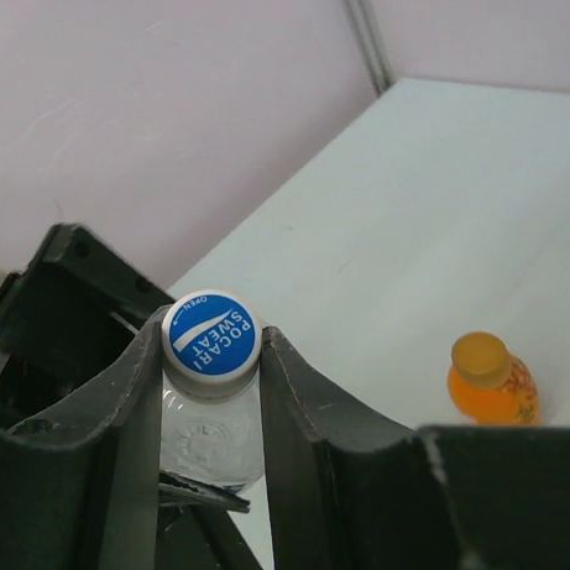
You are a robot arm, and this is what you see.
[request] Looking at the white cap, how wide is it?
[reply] 2.5 cm.
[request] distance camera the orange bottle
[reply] 36.8 cm.
